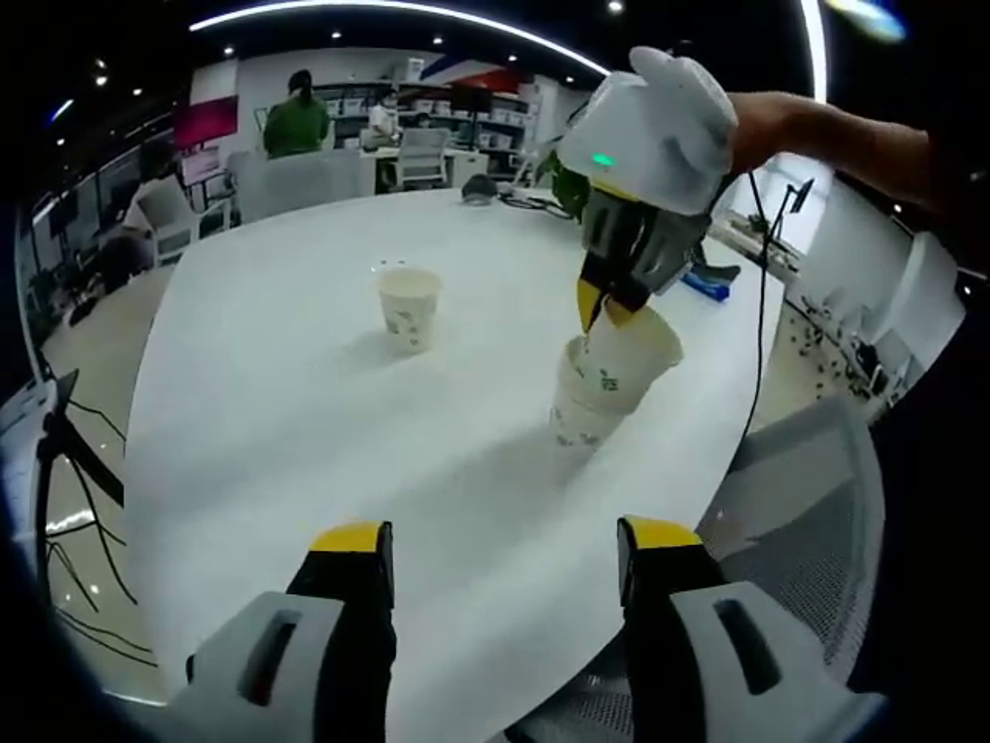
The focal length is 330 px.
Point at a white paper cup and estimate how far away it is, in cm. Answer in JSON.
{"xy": [407, 290], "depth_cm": 34.5}
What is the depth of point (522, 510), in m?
0.263
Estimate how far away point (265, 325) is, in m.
0.383
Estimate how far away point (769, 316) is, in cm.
77.7
